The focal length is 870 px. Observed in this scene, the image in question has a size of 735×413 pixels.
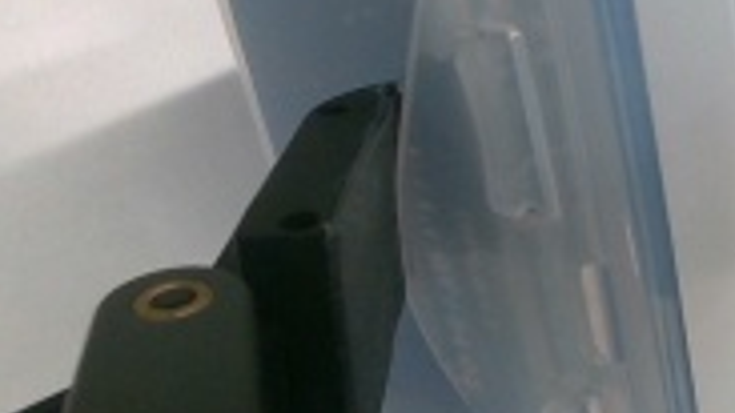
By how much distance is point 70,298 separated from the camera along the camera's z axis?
147 millimetres

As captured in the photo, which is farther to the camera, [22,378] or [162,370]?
[22,378]

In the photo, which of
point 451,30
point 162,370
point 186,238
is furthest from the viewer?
point 186,238

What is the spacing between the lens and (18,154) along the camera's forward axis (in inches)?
5.98

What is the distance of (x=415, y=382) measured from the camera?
14.2 cm

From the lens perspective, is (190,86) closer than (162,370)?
No

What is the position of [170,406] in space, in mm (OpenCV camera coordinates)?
(-14, 14, 66)

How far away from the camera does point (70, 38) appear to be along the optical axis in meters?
0.164

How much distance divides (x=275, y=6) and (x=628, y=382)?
0.076 metres

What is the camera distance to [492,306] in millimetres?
111

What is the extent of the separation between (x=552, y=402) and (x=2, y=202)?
92 millimetres

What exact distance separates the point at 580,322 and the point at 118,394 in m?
0.055

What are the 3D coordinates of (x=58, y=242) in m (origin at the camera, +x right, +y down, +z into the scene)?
(-0.048, 0.006, 0.149)

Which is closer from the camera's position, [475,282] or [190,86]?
[475,282]

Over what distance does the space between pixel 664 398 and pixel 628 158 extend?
3.0 cm

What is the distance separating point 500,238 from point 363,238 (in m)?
0.021

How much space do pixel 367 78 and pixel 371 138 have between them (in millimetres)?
29

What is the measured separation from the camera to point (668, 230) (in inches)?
3.71

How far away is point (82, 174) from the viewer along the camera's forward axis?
0.511 ft

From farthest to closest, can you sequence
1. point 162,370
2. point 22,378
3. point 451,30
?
point 22,378, point 451,30, point 162,370

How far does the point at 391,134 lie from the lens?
0.105 m

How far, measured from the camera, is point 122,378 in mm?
69

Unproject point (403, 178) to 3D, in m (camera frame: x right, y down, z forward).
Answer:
(0.005, -0.004, 0.115)
